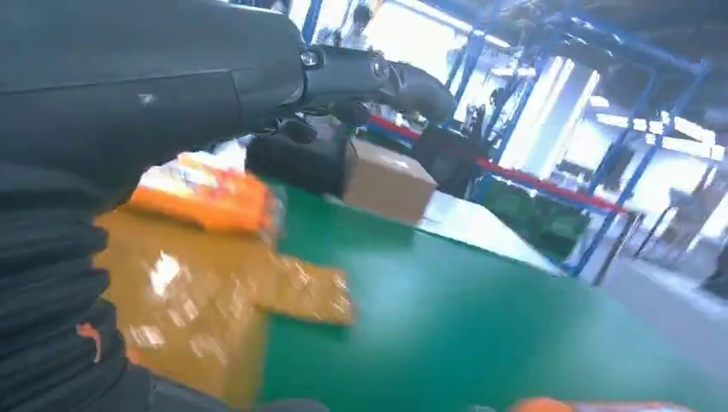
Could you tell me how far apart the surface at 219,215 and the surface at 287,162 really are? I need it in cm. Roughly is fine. 40 centimetres
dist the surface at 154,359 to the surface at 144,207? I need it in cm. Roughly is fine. 26 centimetres
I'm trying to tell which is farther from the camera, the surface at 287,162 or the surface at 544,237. the surface at 544,237
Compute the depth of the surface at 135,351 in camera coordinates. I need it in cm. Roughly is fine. 30 centimetres
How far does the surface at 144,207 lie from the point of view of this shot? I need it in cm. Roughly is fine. 49 centimetres
